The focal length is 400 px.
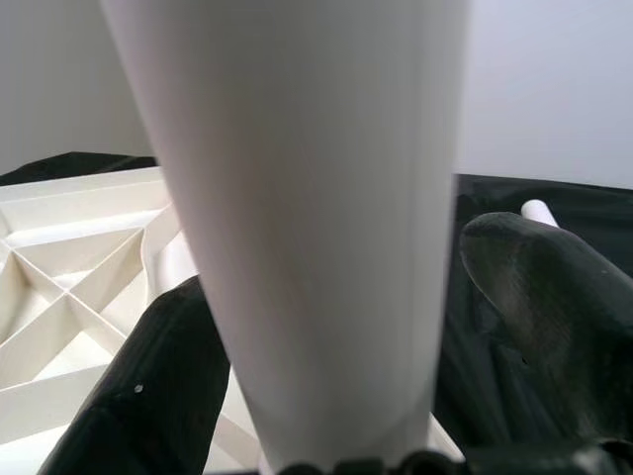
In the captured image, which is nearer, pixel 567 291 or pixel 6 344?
pixel 567 291

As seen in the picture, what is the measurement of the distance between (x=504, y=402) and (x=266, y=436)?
0.201 meters

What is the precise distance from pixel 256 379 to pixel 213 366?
1.2 cm

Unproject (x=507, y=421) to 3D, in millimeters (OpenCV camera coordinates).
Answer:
(102, 102, 215)

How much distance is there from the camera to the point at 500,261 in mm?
82

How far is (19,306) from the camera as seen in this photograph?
0.897 feet

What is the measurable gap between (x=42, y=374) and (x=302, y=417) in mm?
228

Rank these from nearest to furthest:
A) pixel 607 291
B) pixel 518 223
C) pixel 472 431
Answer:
pixel 607 291 → pixel 518 223 → pixel 472 431

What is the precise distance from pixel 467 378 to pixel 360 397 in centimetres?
20.4

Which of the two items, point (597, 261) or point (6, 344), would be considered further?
point (6, 344)

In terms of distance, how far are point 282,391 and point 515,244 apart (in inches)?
2.03

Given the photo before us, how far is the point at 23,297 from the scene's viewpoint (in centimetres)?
28.2

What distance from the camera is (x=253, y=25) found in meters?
0.036

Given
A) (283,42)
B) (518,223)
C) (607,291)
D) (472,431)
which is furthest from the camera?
(472,431)

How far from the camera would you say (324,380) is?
0.061 m

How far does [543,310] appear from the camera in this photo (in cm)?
6.8

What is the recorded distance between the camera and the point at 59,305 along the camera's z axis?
0.268 metres

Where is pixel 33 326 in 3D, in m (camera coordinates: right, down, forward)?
(-0.178, 0.059, 0.246)

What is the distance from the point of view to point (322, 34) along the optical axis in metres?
0.037

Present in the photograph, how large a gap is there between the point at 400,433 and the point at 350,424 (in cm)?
1.2

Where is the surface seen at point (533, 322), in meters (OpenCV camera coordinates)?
(0.037, 0.016, 0.069)

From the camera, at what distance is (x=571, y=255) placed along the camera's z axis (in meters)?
0.070

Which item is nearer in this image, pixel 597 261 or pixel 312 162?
pixel 312 162
